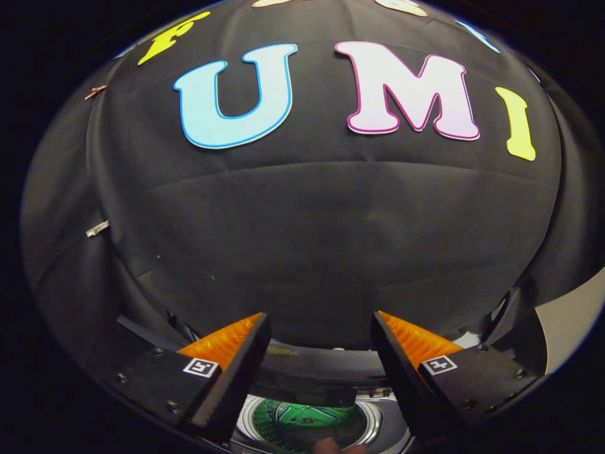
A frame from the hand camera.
Query: farther from camera: the spot at <416, 366> than the spot at <344, 154>? Write 1 for yes and 0 for no.
Result: 0
Query: Depth of the spot at <476, 304> from the viewer in centimetres?
Result: Around 58.5 centimeters
Query: From where this photo was taken, how far away is the spot at <423, 269> in centimetres?
Result: Around 52.3 centimeters
Query: Depth to the spot at <401, 363>, please. Answer in centimetres.
Result: Around 7.1 centimeters
Query: How far is the spot at <454, 172> from me, looking through this camera in centimetres?
Result: Around 39.9 centimeters
Query: What's the camera depth reading for the spot at <179, 130> in centimetres?
Result: Around 40.8 centimeters
